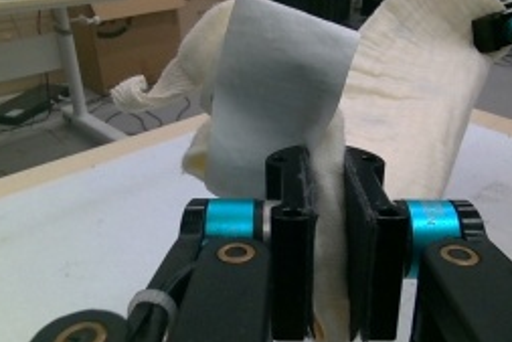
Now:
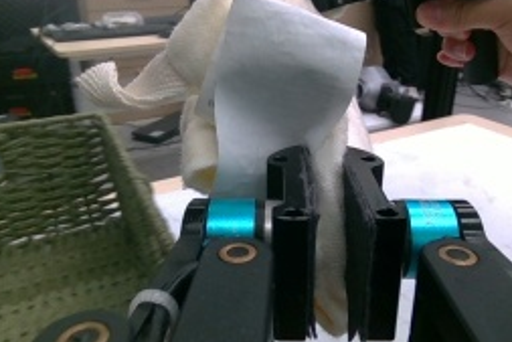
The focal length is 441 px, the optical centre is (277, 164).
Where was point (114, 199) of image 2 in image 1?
out of view
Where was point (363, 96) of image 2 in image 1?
hidden
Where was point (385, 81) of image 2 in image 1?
hidden
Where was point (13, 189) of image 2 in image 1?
out of view
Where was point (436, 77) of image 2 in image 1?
hidden
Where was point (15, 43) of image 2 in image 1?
out of view
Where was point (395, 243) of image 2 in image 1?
on the gripper
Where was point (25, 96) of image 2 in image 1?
out of view
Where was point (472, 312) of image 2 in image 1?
on the gripper
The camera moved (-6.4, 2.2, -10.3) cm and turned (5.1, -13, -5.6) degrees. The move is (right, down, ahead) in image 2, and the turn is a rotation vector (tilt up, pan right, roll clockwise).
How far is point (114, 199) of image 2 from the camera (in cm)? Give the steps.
Match in image 1: out of view, so can't triangulate
Estimated depth ~ 42.0 cm
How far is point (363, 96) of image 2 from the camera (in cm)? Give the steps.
Match in image 1: hidden, so can't triangulate
Estimated depth ~ 274.2 cm
